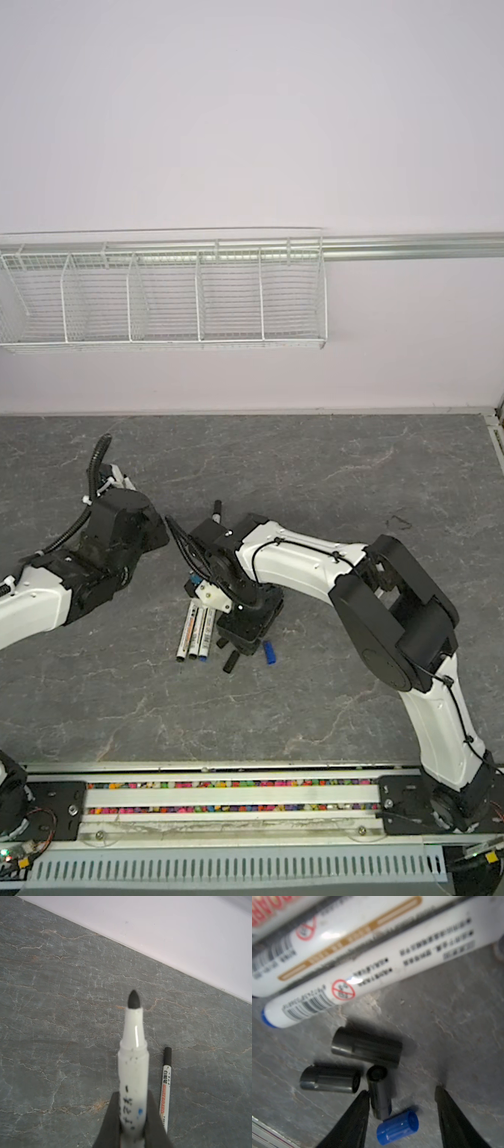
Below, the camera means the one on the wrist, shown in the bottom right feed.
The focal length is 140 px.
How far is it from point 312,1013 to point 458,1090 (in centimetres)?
9.3

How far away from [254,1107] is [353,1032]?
15.4cm

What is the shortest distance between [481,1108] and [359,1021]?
0.10 metres

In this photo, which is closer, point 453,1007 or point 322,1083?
point 453,1007

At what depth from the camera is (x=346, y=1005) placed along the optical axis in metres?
0.08

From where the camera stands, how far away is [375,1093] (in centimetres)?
9.0

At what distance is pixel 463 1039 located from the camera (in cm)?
6.6

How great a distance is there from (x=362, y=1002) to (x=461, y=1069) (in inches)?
2.59

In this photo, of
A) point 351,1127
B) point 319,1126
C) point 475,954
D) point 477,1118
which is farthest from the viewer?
point 319,1126

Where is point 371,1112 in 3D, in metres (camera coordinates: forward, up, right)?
(0.121, -0.069, -0.005)

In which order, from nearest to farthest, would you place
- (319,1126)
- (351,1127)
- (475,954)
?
(475,954) → (351,1127) → (319,1126)

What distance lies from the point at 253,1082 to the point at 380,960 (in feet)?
0.50

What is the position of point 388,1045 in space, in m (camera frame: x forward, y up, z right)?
(0.076, -0.012, 0.006)

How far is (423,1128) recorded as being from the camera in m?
0.12

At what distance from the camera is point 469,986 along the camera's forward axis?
0.177 feet

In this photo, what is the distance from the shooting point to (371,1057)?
76mm

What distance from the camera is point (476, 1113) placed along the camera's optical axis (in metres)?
0.09

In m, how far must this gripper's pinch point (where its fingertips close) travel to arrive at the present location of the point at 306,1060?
0.07

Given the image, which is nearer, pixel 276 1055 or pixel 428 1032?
pixel 428 1032

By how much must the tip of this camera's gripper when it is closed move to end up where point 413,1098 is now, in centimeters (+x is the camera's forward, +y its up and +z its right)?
(0.5, -0.3, 1.0)

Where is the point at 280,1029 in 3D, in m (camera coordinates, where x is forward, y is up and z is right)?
(0.098, -0.004, -0.058)

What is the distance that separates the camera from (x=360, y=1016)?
0.08m

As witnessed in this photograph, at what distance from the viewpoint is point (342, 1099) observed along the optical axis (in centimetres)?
12.1

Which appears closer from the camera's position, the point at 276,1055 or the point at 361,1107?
the point at 361,1107

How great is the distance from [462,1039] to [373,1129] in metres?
0.12

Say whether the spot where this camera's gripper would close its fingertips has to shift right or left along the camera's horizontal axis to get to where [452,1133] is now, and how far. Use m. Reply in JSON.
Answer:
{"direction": "right", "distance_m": 0.020}

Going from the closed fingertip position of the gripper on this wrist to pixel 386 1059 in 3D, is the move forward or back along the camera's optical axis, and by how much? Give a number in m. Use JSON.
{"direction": "back", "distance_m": 0.019}
